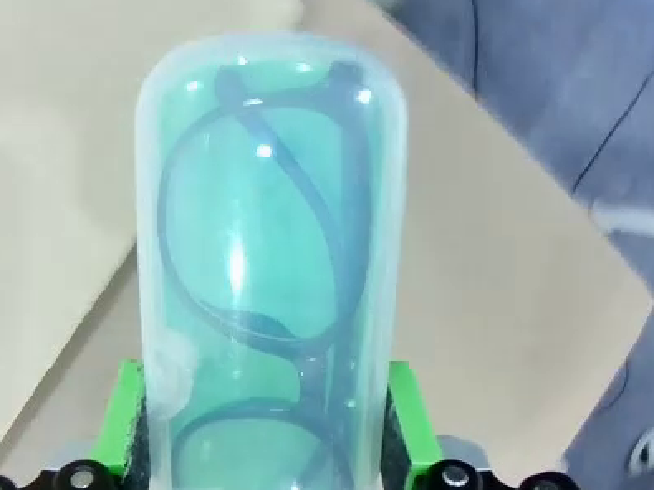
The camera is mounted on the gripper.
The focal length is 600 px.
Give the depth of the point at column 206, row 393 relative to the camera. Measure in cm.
That's 12.4 cm.
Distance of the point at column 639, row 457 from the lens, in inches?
Maybe 61.5 in.
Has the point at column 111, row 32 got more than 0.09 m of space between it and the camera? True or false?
True
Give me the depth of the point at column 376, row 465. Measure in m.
The point at column 376, row 465 sits about 0.135 m away.
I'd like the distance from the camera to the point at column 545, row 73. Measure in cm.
Roughly 131.9 cm from the viewpoint.
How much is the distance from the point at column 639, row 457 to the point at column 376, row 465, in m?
Looks like 1.802 m.
